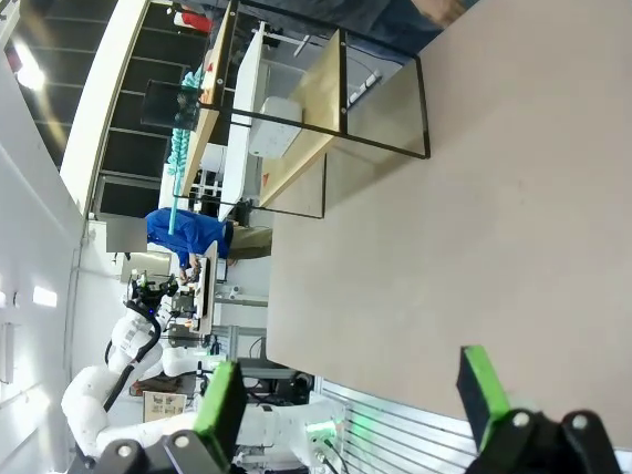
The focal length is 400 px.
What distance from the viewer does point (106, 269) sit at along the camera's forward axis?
4.997 metres

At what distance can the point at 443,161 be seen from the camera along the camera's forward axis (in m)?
0.552

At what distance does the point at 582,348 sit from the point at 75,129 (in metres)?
6.052

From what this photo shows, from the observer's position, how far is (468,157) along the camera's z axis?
1.649 feet

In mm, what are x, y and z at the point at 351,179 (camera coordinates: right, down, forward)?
(73, -117, 824)

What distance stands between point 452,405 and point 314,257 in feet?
1.768

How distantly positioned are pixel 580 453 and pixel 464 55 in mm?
572

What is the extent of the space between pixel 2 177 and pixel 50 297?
1936mm

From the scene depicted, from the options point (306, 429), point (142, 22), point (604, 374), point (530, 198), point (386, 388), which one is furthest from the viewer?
point (142, 22)

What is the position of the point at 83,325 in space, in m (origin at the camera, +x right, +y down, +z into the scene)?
(-3.105, 1.163, 4.696)

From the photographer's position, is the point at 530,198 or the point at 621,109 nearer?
the point at 621,109

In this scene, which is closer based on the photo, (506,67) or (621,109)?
(621,109)

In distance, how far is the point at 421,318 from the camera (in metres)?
0.557

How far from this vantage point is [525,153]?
411 mm

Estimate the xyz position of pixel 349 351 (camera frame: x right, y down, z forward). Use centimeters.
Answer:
(6.4, 21.4, 73.4)

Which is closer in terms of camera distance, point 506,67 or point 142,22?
point 506,67

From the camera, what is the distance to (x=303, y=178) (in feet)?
3.651

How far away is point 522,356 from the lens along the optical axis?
0.378 m

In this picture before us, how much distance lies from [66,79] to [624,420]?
6393 mm

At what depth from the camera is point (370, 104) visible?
0.787 metres

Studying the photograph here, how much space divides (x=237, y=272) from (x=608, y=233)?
2986 mm

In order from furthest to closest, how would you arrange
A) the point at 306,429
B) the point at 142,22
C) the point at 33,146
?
the point at 142,22
the point at 33,146
the point at 306,429

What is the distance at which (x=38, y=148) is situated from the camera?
3014mm
